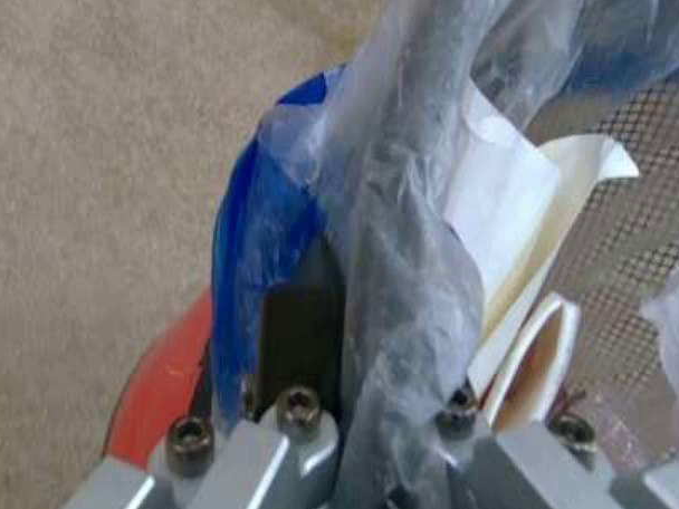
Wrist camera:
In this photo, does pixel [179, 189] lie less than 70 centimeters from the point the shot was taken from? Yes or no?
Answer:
yes
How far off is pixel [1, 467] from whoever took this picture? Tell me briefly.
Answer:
The z-distance from the camera to pixel [1, 467] is 37.0 centimeters.
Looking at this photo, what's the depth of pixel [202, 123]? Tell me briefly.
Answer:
The camera is separated from pixel [202, 123] by 57.9 centimeters.
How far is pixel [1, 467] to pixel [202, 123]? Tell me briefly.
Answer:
Measured point to point, pixel [1, 467] and pixel [202, 123] are 31.9 centimeters apart.
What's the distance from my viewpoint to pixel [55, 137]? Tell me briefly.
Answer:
From where the picture was taken, pixel [55, 137] is about 48.8 centimeters away.
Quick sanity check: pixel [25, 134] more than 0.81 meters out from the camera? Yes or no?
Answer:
no
